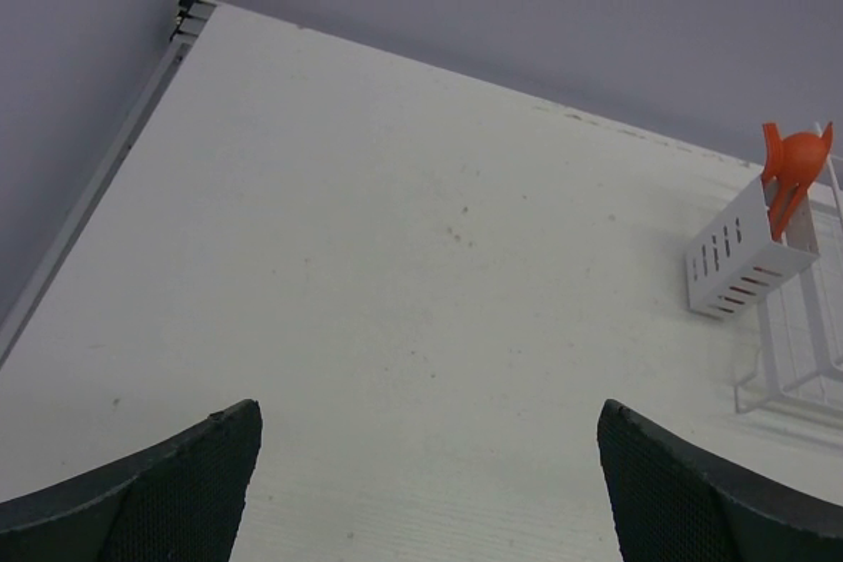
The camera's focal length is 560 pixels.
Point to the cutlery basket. (742, 255)
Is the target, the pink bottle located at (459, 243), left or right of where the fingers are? Not in the image.
